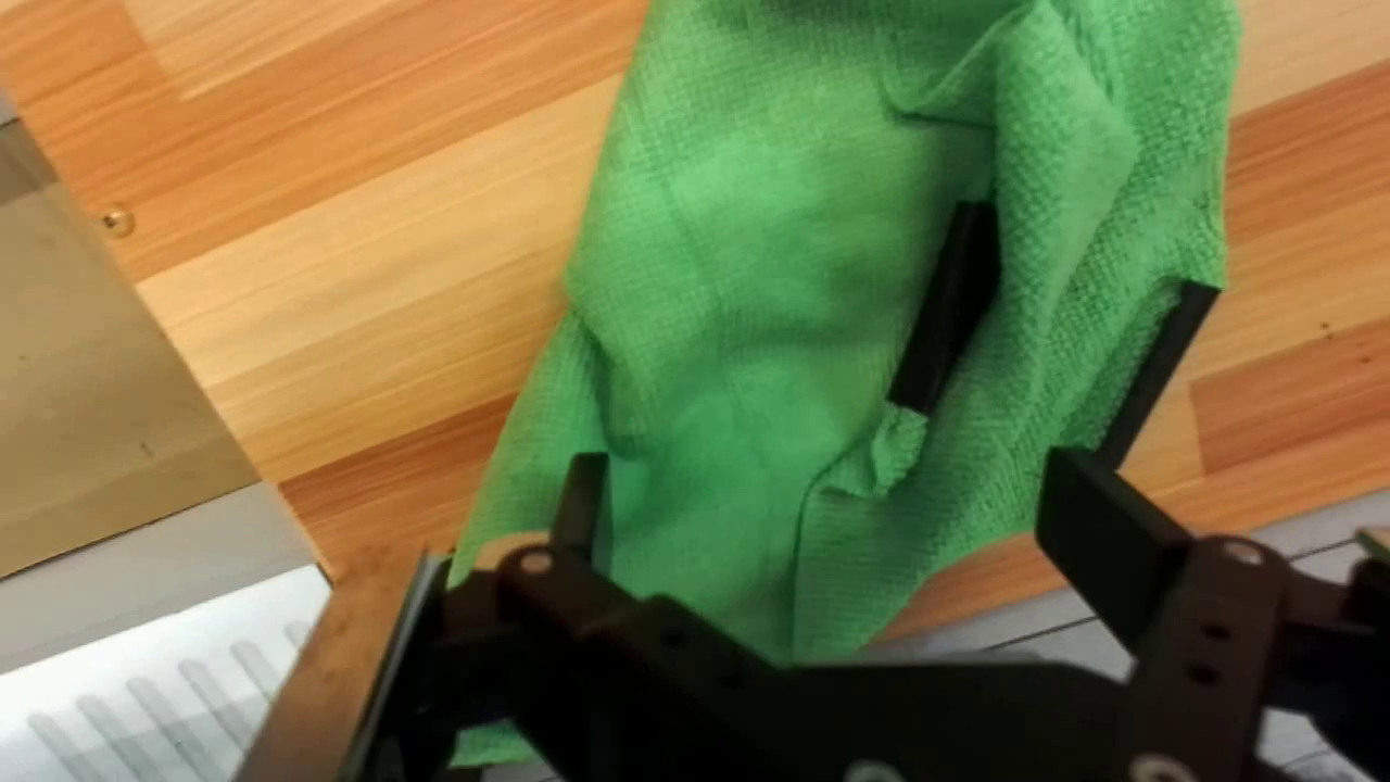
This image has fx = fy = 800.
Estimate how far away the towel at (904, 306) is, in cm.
19.2
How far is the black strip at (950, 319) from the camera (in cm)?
17.8
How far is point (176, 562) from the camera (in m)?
0.278
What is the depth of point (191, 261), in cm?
19.3
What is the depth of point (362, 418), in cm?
20.8
